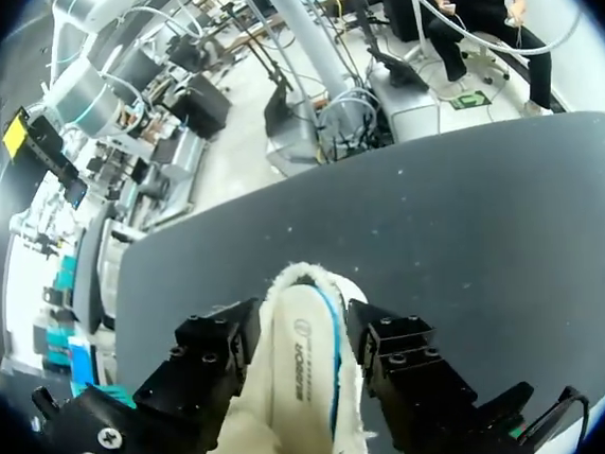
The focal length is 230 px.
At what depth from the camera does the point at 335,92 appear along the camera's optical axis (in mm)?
812

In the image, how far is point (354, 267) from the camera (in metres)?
0.19

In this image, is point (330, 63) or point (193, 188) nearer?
point (330, 63)

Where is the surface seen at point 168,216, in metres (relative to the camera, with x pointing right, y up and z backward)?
(-1.145, 0.081, -1.681)

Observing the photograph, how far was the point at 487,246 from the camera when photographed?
0.14 meters

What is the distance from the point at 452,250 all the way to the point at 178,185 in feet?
6.72

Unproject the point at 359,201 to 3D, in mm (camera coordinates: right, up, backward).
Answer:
(55, 25, -209)

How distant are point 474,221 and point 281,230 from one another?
0.19 meters

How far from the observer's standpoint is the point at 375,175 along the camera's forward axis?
0.21 meters

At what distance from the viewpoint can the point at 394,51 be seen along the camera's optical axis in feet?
4.42

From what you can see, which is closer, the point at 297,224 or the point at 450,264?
the point at 450,264

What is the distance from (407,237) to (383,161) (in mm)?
83

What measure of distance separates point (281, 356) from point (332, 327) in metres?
0.04

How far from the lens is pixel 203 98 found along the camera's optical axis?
164.5cm

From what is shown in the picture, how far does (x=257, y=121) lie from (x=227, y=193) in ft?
2.18

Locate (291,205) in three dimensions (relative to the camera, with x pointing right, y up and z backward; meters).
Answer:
(-0.012, 0.024, -0.245)

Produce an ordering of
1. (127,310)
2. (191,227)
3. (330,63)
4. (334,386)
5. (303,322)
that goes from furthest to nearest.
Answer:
(330,63), (127,310), (191,227), (303,322), (334,386)

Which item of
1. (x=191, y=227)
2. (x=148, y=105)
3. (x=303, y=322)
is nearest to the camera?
(x=303, y=322)

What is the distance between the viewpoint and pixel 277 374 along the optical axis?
0.424ft

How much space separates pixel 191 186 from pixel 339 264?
1.79m

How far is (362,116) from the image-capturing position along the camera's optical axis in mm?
887

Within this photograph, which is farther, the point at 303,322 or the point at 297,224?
the point at 297,224

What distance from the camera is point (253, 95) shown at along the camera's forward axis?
6.178ft
